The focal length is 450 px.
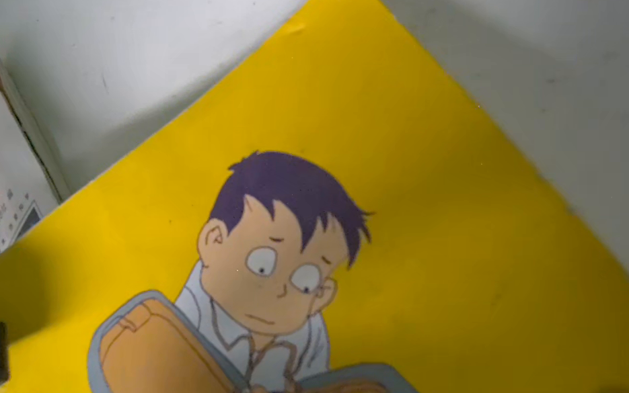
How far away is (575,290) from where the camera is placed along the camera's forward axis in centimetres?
9.6

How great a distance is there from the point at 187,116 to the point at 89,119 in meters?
0.075

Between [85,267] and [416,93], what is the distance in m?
0.097

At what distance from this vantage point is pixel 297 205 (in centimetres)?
11.0

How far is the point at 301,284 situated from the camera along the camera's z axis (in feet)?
0.350

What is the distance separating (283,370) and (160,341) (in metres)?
0.034

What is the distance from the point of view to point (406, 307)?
101 millimetres

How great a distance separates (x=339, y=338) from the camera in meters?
0.103

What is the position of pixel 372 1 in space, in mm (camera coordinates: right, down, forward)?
(12, -43, 115)

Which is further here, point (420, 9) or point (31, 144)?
point (31, 144)

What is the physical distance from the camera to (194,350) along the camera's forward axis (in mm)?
109

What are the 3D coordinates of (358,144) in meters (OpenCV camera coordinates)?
(0.009, -0.011, 0.110)

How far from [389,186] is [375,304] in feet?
0.081

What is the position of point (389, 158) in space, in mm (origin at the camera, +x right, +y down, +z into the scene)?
(15, -7, 108)

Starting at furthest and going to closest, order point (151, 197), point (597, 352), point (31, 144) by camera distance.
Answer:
1. point (31, 144)
2. point (151, 197)
3. point (597, 352)

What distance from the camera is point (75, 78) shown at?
0.175m

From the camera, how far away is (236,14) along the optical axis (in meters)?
0.145

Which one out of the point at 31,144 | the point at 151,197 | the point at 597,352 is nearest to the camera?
the point at 597,352

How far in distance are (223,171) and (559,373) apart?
0.081 meters

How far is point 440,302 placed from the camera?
0.327 feet

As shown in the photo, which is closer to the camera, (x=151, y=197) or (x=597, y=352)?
(x=597, y=352)

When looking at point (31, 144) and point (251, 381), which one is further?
point (31, 144)

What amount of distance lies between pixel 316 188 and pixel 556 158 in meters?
0.051
